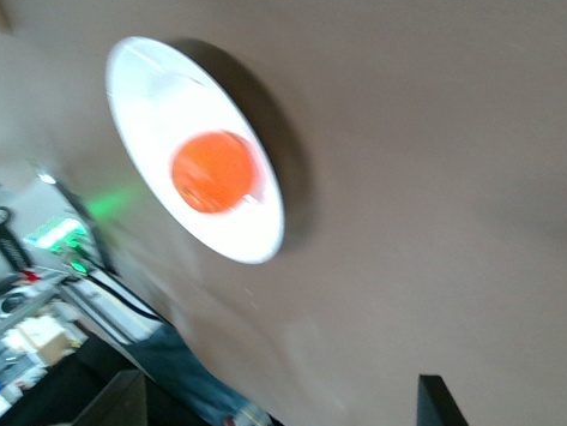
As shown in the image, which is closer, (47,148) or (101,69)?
(101,69)

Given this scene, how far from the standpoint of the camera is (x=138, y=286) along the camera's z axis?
0.914 m

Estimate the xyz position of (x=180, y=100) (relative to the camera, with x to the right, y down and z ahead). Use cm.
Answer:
(-9.2, -10.2, 42.6)

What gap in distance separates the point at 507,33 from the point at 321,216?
213 millimetres

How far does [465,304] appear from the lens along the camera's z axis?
0.330 m

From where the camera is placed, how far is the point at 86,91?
579 millimetres

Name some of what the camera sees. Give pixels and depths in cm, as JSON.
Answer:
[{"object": "orange", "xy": [213, 172], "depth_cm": 38.5}, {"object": "plate", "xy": [158, 94], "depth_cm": 43.4}]

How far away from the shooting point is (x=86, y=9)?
47.1cm

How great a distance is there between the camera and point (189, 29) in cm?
37.8

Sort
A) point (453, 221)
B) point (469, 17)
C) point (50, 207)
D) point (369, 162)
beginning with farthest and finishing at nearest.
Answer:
point (50, 207) > point (369, 162) > point (453, 221) > point (469, 17)

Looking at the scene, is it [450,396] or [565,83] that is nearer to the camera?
[450,396]

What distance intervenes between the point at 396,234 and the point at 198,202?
16.9 centimetres

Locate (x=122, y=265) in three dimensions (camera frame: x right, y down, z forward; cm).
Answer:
(-30.8, 10.2, 91.6)

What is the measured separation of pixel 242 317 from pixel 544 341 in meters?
0.415

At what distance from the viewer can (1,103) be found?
0.860m

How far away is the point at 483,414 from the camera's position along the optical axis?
383mm

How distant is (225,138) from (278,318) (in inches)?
10.15

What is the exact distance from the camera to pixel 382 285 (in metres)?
0.385
